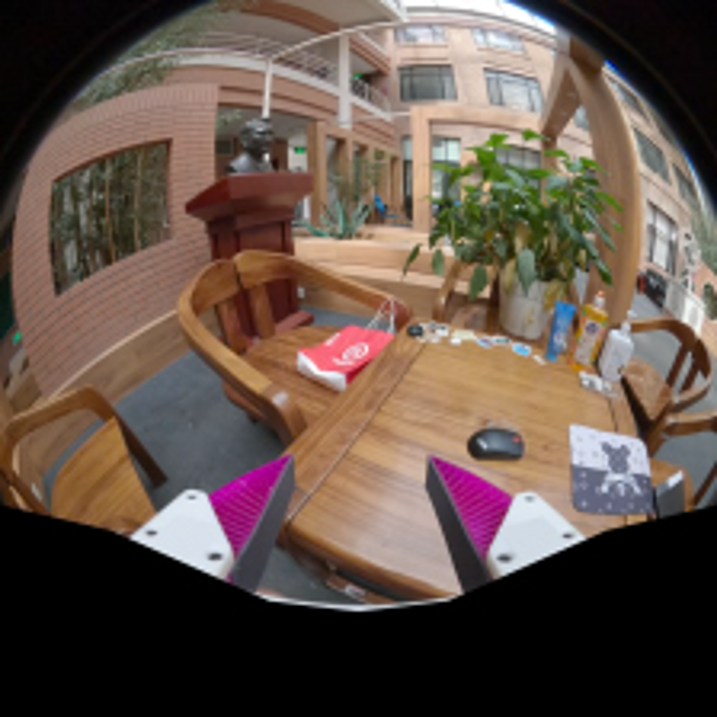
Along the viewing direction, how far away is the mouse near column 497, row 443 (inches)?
15.4 inches.
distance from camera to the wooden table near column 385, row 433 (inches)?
17.8 inches.
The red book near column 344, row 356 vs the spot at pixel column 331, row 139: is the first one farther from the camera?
Nope.
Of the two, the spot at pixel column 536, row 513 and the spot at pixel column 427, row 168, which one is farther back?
The spot at pixel column 427, row 168.
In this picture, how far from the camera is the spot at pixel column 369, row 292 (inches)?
39.9 inches.
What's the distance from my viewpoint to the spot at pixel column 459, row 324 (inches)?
46.6 inches.
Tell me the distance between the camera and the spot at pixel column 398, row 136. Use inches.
222.2 inches.
